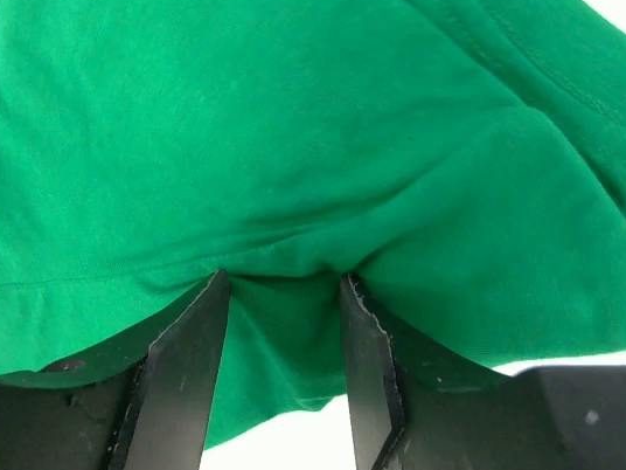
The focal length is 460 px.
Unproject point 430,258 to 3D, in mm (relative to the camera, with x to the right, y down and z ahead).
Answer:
(34, 7, 132)

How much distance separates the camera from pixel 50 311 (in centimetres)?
17.4

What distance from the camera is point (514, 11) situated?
113 mm

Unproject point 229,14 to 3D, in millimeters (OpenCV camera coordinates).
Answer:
(-24, -64, 131)

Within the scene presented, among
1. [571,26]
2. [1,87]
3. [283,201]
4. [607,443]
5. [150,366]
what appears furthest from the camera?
[1,87]

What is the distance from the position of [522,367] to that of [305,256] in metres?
0.07

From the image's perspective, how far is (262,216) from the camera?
141mm

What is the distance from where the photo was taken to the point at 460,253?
13.0 cm

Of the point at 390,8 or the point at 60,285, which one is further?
the point at 60,285

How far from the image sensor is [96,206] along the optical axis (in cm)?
15.8

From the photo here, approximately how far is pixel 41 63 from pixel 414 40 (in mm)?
127

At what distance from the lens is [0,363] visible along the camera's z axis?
18.4 centimetres

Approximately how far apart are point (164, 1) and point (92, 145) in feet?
0.18

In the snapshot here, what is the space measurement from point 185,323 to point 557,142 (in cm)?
10.1

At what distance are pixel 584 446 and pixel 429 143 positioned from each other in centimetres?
10.2

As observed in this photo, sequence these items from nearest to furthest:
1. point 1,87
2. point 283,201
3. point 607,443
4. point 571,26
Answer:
point 607,443 → point 571,26 → point 283,201 → point 1,87

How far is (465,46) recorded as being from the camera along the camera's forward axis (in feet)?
0.39

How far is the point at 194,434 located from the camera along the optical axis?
0.346ft

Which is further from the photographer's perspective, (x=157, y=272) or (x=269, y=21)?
(x=157, y=272)

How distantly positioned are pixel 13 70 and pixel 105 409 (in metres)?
0.15

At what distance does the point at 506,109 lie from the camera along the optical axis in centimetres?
11.9

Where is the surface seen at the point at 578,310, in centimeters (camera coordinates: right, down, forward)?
(7.1, 2.0, 12.4)
